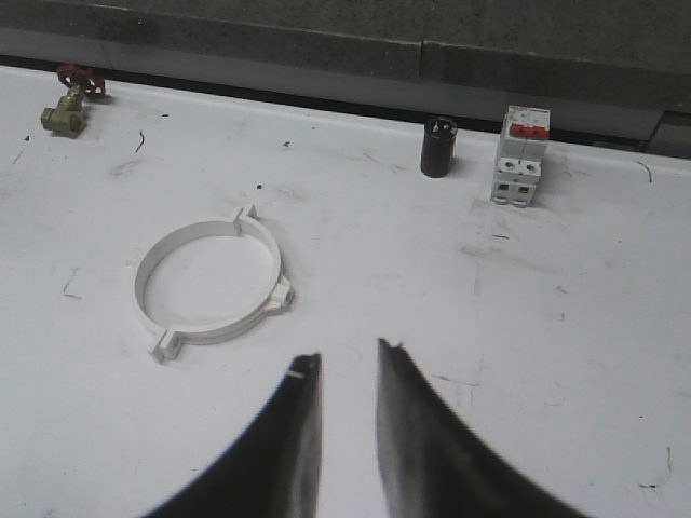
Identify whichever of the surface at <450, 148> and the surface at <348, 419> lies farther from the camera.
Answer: the surface at <450, 148>
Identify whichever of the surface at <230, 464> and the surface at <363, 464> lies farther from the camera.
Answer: the surface at <363, 464>
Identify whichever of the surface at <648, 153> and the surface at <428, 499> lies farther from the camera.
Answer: the surface at <648, 153>
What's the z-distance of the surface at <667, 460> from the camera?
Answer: 35cm
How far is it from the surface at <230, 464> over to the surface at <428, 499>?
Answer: 3cm
